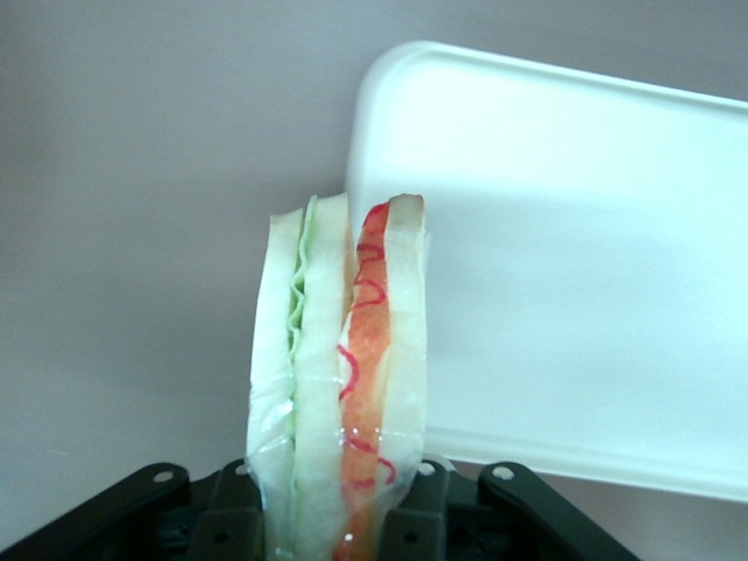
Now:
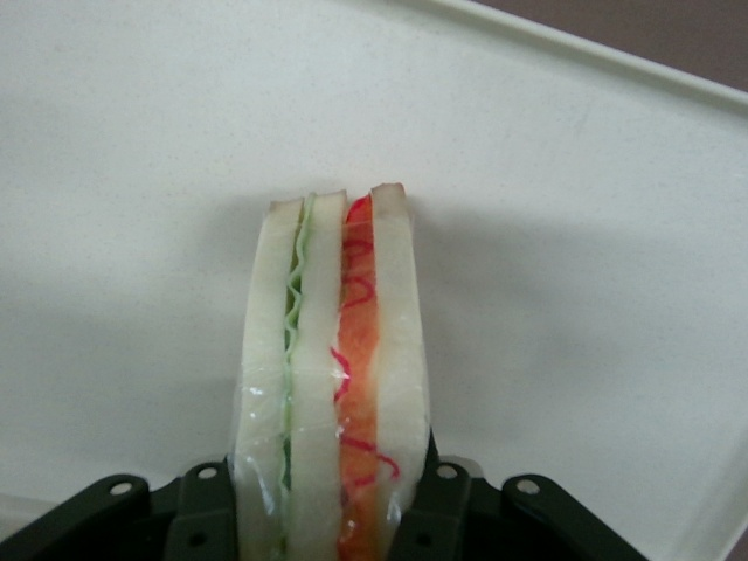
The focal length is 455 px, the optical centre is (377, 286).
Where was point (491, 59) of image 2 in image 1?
[708, 119]
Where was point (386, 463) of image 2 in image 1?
moved
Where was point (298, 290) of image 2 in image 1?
moved
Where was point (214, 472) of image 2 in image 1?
on the gripper
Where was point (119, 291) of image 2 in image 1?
[459, 280]
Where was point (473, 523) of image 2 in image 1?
on the gripper
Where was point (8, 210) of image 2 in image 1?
hidden
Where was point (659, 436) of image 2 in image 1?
out of view
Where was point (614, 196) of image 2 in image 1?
out of view
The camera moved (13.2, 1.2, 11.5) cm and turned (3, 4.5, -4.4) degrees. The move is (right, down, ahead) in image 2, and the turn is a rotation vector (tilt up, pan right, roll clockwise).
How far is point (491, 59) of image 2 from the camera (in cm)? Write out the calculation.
Match in image 1: (708, 119)
Lens distortion: small
Corrected for the turn = (708, 119) rotated by (-3, -4.5, 4.4) degrees = (662, 176)
Parallax in x = 662 - 491 = 171 px
Pixels from centre = 662 - 377 = 285 px
Depth = (focal length * move right - pixels from centre * move ahead) / parallax = (455 * 13.2 - 285 * 11.5) / 171 = (6006 - 3277.5) / 171 = 2728.5 / 171 = 16.0 cm
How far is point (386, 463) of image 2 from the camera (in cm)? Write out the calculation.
Match in image 1: it moved, so can't triangulate
Depth ≈ 10.7 cm
